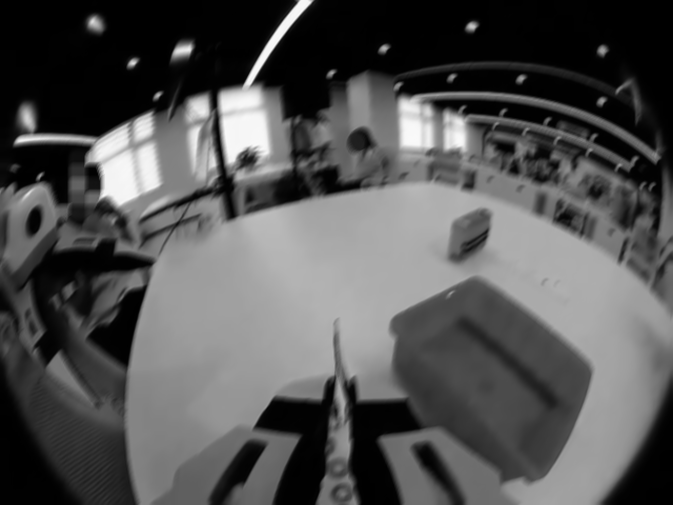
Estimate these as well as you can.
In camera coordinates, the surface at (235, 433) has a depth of 5cm.
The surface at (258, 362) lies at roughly 19cm from the camera.
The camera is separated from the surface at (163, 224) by 282cm.
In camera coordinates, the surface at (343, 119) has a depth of 384cm.
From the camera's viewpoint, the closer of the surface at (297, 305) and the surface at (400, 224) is the surface at (297, 305).
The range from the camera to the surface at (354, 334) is 22cm.
